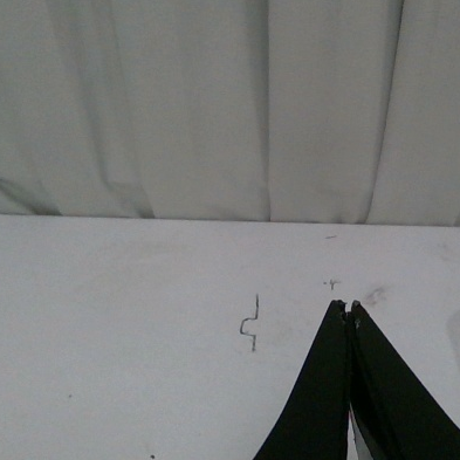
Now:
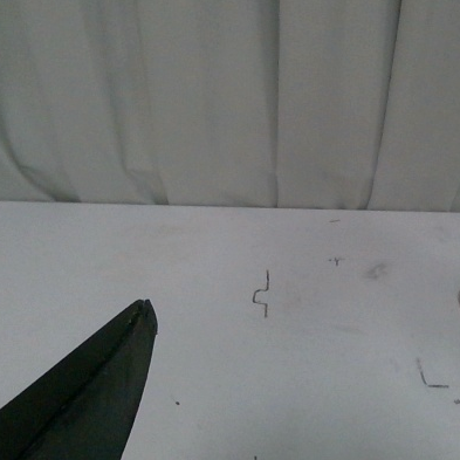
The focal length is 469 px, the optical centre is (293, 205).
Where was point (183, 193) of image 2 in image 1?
[168, 207]
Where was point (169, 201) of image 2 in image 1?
[154, 215]
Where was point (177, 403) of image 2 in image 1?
[152, 456]
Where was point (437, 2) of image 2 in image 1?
[443, 5]
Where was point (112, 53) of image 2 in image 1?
[87, 60]
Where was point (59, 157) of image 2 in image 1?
[34, 169]
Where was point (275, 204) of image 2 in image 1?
[268, 217]
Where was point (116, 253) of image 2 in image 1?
[95, 274]
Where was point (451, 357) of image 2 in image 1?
[455, 400]
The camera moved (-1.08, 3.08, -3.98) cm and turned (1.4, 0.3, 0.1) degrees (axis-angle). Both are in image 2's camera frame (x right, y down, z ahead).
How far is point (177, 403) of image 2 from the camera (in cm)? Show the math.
Same point in image 1: (152, 456)
Lens distortion: small
Corrected for the turn = (152, 456) rotated by (-1.4, -0.3, -0.1) degrees = (148, 472)
Shift in y = 472 - 403 = 69 px
Pixels from centre = 472 - 205 = 267 px
Depth = (focal length * move down - pixels from centre * move ahead) / shift = (469 * 3.08 - 267 * (-3.98)) / 69 = (1444.52 - (-1062.66)) / 69 = 2507.18 / 69 = 36.3 cm
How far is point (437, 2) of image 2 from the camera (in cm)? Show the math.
Same point in image 1: (443, 5)
Lens distortion: small
Corrected for the turn = (443, 5) rotated by (-1.4, -0.3, -0.1) degrees = (438, 18)
Shift in y = 18 - 2 = 16 px
Pixels from centre = 18 - 205 = -187 px
Depth = (focal length * move down - pixels from centre * move ahead) / shift = (469 * 3.08 - (-187) * (-3.98)) / 16 = (1444.52 - 744.26) / 16 = 700.26 / 16 = 43.8 cm
